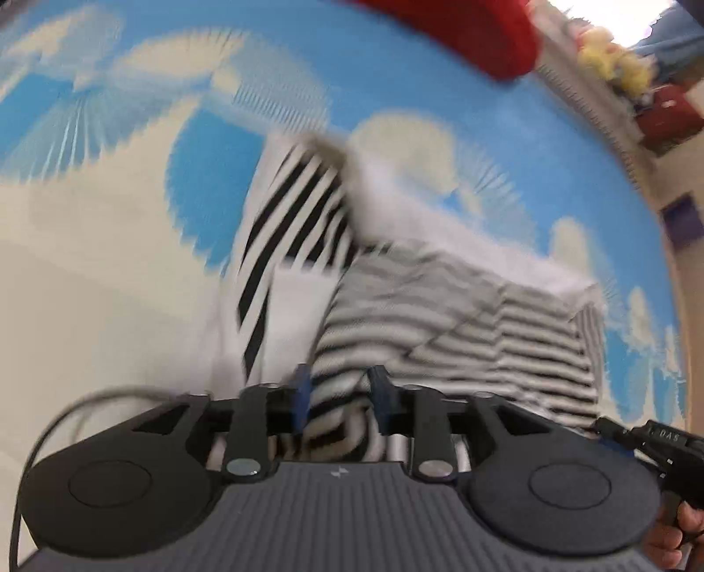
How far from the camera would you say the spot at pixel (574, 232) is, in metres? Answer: 0.452 m.
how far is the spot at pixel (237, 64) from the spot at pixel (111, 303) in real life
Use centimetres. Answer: 31.0 cm.
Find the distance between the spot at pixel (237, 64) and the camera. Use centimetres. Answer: 30.8 cm.
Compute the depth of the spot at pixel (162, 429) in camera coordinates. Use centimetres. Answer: 7.3 cm.
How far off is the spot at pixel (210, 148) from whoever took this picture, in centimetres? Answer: 26.1 cm.
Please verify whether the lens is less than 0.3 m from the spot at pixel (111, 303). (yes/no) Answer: Yes.
